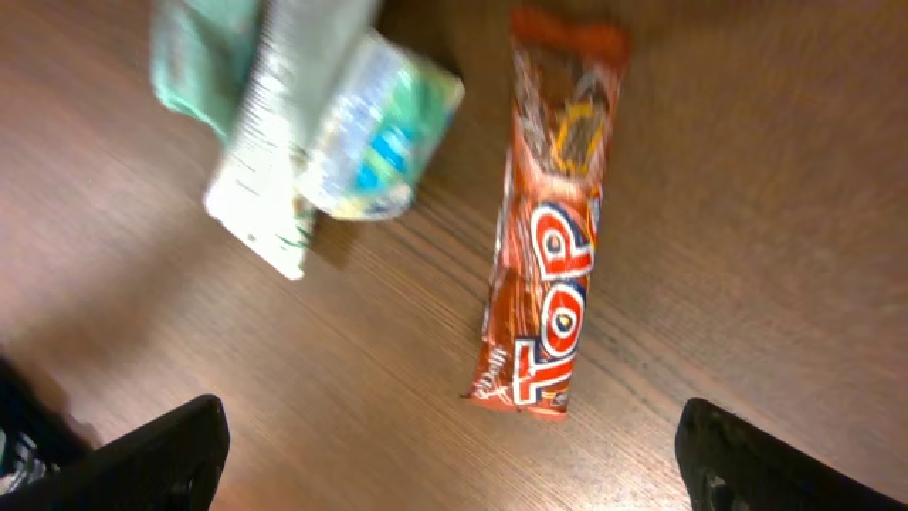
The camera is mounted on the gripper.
* **fingertip-to-orange candy bar located at (x=555, y=270) distance (inches):** 4.4
